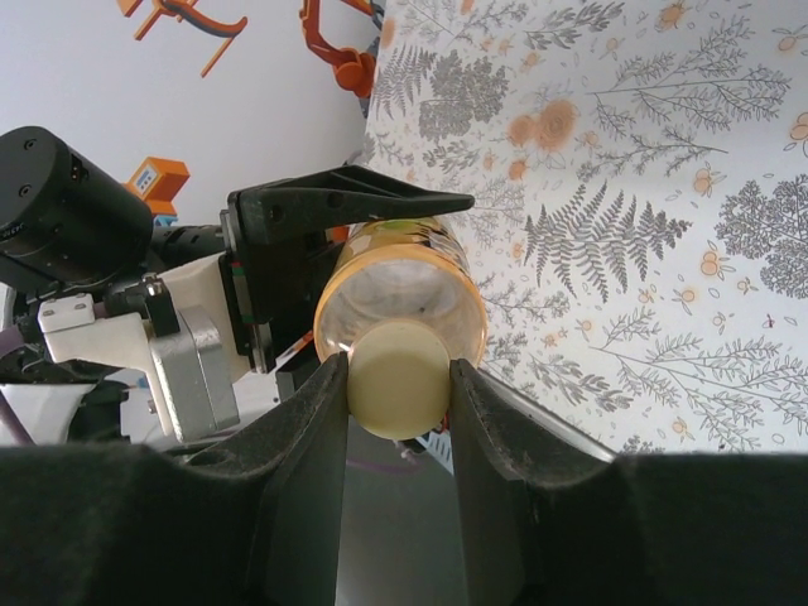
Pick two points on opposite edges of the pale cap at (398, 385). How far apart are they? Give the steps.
Actual size ~ 3.4 cm
Endpoints: (398, 318), (398, 439)
Apparent size = 439 - 318 = 121 px
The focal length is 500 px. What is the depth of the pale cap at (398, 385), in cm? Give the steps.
Distance = focal length * actual size / apparent size = 500 * 3.4 / 121 = 14.0 cm
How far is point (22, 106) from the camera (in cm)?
57.4
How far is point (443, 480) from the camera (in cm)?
58.5
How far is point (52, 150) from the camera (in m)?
0.21
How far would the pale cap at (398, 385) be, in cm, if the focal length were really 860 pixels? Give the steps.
Distance = focal length * actual size / apparent size = 860 * 3.4 / 121 = 24.2 cm
